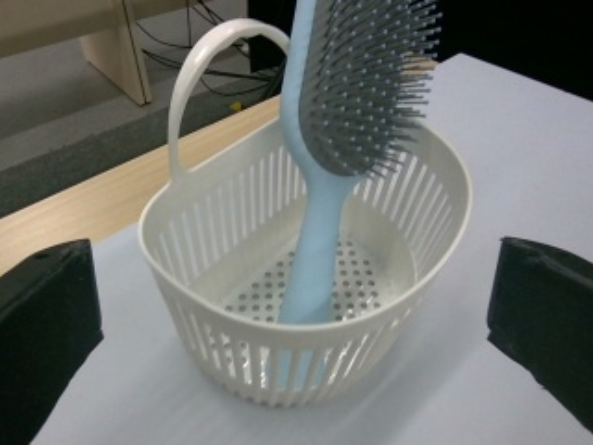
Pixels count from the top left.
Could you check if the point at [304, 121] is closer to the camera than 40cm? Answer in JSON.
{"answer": true}

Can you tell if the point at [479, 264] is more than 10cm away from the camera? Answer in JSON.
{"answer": true}

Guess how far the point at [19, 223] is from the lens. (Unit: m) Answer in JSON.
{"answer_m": 0.32}

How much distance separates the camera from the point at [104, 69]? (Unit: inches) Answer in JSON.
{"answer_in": 70}

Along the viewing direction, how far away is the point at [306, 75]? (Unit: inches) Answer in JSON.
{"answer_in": 7}

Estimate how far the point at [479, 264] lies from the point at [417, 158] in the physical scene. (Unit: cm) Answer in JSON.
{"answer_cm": 11}

